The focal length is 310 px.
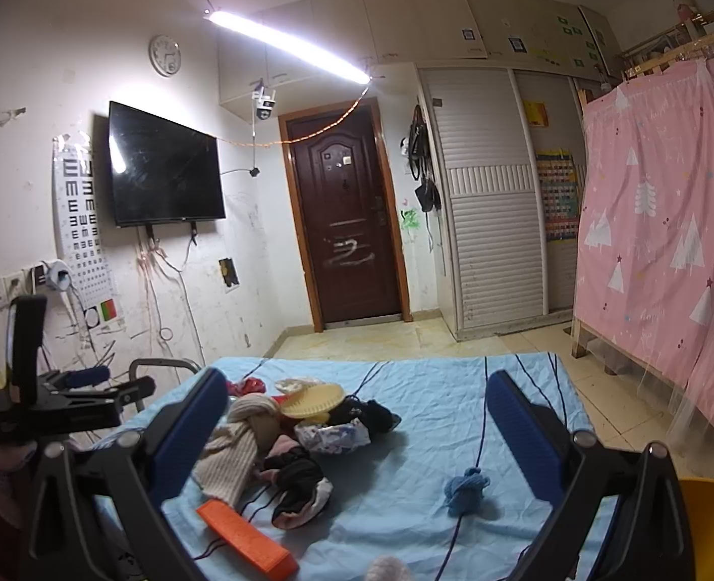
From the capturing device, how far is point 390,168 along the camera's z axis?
8.283ft

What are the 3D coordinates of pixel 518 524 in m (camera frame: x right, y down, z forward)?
(0.116, 0.168, 0.153)

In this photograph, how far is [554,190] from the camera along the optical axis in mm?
1913

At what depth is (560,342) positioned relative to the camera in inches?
70.63

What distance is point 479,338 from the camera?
2172mm

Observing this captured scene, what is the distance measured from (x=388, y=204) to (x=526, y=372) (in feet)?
7.940

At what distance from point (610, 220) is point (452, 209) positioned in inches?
41.79

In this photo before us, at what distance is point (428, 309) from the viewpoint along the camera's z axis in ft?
9.224

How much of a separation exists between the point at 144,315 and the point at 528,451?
143.0 cm

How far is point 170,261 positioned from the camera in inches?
53.17

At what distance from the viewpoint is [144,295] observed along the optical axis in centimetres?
113.6

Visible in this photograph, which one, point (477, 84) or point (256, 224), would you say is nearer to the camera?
point (477, 84)

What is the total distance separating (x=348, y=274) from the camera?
2.853 m

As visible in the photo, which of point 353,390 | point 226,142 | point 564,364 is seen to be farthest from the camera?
point 226,142

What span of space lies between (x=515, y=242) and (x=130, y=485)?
2.314 meters

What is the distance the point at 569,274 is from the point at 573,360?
82.4cm

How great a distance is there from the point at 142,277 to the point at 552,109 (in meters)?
2.881

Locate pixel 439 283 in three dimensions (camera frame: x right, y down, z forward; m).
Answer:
(0.690, -0.057, 2.536)

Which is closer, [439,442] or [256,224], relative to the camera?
[439,442]

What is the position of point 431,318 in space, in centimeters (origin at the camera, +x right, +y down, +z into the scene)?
(67.5, 25.0, 277.5)

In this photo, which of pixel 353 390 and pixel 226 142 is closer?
pixel 353 390

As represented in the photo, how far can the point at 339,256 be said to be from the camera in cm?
282.6

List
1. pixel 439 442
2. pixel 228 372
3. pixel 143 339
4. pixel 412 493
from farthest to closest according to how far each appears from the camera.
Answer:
pixel 143 339 → pixel 228 372 → pixel 439 442 → pixel 412 493
